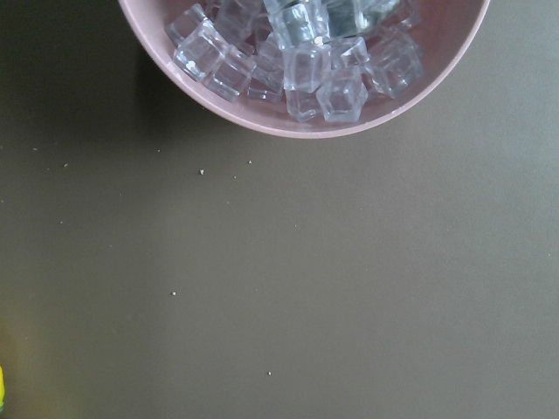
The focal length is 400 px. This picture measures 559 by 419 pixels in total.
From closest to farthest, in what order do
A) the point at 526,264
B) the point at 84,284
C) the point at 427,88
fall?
the point at 427,88
the point at 84,284
the point at 526,264

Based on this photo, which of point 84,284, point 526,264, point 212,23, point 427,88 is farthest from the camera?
point 526,264

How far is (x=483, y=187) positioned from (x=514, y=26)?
127mm

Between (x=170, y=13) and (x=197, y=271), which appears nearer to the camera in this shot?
(x=170, y=13)

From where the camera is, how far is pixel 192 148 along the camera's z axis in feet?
1.005

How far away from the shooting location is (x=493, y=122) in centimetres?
32.6

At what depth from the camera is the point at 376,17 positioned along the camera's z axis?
23.1cm

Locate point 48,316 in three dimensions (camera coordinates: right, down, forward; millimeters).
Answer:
(-183, 86, 318)

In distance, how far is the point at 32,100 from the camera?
0.289 meters

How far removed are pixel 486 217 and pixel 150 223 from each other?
10.82 inches

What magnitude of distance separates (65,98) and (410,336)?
336mm

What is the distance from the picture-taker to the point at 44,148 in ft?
0.970

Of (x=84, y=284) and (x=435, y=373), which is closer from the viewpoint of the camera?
(x=84, y=284)

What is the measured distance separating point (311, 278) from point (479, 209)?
0.497 ft

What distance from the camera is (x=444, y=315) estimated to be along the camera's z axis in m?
0.352

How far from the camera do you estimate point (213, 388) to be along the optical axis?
0.344m

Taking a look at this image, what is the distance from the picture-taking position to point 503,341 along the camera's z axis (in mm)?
363

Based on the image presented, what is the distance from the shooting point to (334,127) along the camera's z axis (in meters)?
0.225

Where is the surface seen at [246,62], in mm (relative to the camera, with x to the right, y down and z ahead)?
(-21, -88, 245)

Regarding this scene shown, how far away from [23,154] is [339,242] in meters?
0.249

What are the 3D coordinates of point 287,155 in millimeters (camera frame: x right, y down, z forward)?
(6, -41, 314)

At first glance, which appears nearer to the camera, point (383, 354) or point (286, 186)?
point (286, 186)

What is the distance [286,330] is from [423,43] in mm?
239
